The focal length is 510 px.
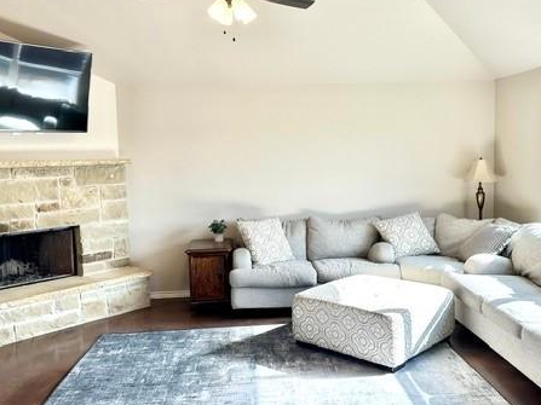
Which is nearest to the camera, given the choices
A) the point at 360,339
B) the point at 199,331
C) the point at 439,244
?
the point at 360,339

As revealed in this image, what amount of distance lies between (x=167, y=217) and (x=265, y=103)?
5.37ft

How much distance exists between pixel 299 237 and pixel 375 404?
2.52m

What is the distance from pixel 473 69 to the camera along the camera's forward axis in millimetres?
5397

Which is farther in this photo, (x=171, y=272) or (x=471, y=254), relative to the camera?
(x=171, y=272)

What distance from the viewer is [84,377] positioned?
3593 millimetres

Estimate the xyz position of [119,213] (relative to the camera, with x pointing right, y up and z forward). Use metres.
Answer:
(-1.56, -0.11, 5.41)

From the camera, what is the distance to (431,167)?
18.8 feet

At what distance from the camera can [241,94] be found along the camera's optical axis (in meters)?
5.62

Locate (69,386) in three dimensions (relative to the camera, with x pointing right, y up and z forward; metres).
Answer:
(-1.32, -1.21, 3.47)

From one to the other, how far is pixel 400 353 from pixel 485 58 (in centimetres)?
327

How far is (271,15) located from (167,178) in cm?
210

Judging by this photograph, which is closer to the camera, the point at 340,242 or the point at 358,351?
the point at 358,351

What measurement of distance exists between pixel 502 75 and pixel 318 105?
2.00 metres

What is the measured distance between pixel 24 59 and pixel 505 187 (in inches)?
190

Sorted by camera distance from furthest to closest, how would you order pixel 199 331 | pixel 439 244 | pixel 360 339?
1. pixel 439 244
2. pixel 199 331
3. pixel 360 339

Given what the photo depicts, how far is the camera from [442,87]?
5.66 metres

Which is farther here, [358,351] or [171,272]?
[171,272]

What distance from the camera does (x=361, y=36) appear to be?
189 inches

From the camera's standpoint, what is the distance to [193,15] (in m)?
4.47

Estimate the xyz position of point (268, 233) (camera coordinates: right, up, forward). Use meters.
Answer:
(-0.02, -0.31, 5.14)

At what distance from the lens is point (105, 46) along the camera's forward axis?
192 inches

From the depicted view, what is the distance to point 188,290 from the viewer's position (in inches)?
223
